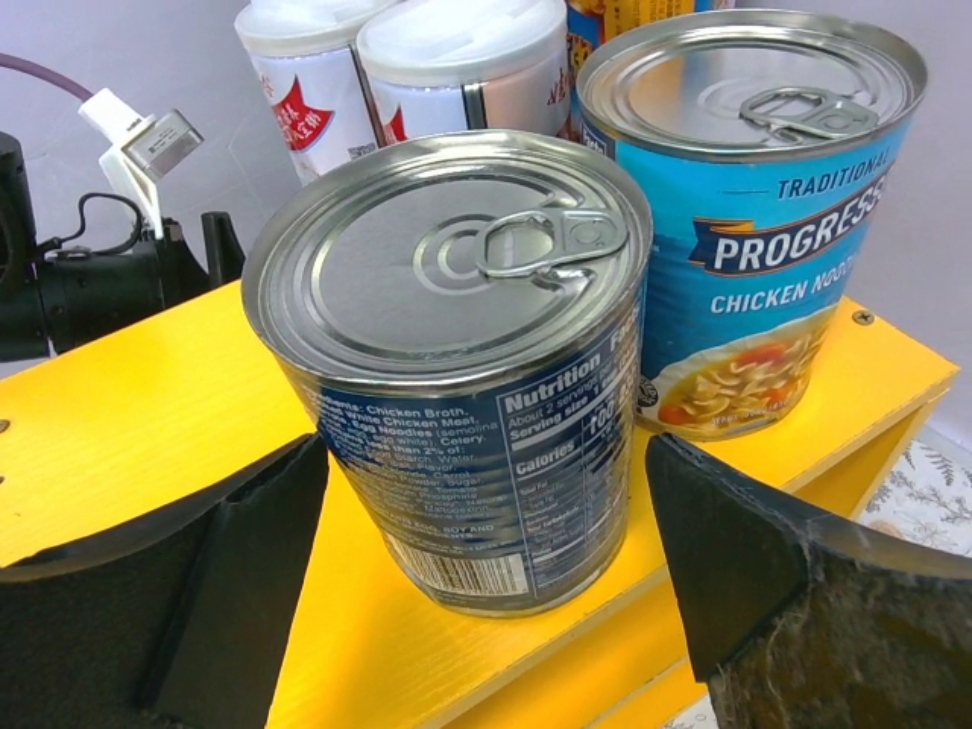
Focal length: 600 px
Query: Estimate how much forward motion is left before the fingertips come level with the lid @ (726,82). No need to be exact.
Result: 8 cm
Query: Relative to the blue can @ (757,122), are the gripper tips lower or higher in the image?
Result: Lower
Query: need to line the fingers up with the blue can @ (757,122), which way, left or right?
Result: Right
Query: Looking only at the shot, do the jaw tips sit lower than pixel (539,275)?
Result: Yes
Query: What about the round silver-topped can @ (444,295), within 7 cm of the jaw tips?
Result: Yes
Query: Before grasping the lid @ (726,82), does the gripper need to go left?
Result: No
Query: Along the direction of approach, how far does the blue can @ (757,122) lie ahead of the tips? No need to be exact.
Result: 6 cm
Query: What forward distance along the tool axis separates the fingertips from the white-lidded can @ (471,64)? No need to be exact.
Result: 9 cm
